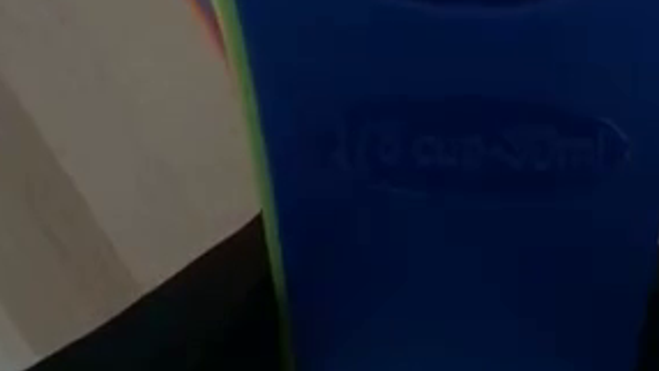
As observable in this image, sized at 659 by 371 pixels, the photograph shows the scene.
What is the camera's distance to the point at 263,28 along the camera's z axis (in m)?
0.063

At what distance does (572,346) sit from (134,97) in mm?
102

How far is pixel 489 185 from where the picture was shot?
0.219ft

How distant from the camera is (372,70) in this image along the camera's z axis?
0.063 metres

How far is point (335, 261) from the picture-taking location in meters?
0.073

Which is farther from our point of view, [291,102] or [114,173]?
[114,173]

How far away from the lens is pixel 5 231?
156mm

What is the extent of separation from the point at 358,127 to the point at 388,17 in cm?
1.0

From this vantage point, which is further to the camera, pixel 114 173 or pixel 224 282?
pixel 114 173

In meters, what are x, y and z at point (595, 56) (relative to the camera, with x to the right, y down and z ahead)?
(0.022, -0.011, 0.060)

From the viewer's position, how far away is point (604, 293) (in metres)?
0.071

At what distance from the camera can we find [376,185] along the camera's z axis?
69 millimetres

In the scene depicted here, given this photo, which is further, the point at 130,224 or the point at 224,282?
the point at 130,224

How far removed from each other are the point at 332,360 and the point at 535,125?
0.032 meters

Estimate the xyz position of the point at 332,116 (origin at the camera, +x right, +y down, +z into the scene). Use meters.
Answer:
(0.000, -0.006, 0.066)

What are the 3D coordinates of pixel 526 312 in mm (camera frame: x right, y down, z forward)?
(19, 12, 72)

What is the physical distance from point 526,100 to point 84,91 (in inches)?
4.26

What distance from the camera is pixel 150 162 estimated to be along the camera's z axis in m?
0.149

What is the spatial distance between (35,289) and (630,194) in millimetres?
128

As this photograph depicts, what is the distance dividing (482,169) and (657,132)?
15 millimetres

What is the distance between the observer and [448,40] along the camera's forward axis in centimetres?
6.1
